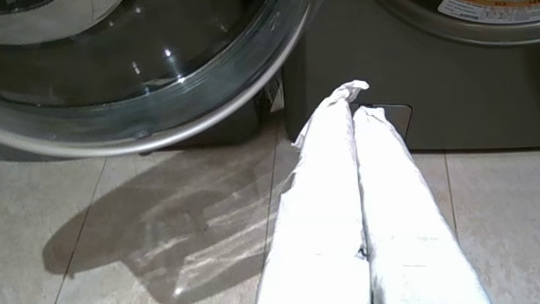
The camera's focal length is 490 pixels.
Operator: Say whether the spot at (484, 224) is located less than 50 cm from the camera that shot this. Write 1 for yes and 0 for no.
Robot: 0
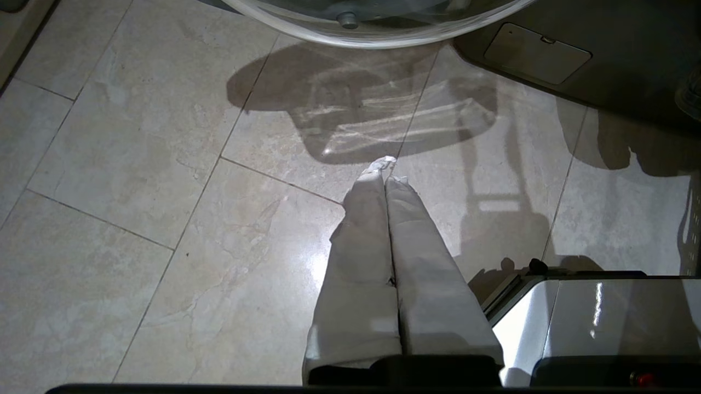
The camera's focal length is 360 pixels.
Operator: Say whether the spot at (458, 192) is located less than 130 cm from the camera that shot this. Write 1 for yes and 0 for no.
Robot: 1
